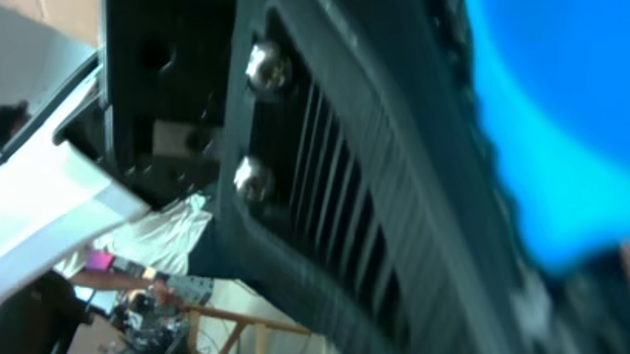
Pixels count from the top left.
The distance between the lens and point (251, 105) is 81mm.
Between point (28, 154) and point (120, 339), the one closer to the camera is point (28, 154).
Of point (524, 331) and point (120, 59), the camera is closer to point (524, 331).
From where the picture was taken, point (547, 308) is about 40mm away.
